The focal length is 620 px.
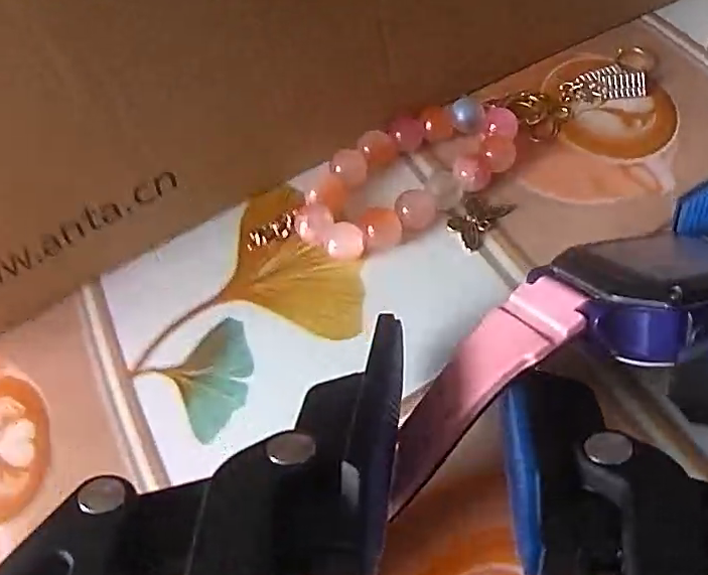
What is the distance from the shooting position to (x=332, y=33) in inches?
5.72

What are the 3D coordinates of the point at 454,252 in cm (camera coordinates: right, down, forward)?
(2.4, -0.8, 14.8)

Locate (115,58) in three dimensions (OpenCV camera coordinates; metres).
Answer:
(-0.055, -0.048, 0.124)

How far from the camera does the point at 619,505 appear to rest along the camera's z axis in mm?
71

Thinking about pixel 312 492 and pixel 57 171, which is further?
pixel 57 171

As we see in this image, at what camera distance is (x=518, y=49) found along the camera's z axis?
17.5 centimetres

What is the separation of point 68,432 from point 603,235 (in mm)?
143

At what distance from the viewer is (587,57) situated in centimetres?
17.3

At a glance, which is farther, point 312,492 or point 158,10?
point 158,10

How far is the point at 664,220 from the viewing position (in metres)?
0.140

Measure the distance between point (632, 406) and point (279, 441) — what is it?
0.077m

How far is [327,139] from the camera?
173mm

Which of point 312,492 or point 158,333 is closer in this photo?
point 312,492

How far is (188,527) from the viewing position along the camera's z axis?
80 mm

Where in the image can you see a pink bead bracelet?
(417, 176)

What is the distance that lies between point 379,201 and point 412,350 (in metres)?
0.044

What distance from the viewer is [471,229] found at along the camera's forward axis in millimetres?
150

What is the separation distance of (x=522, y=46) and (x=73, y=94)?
0.429ft
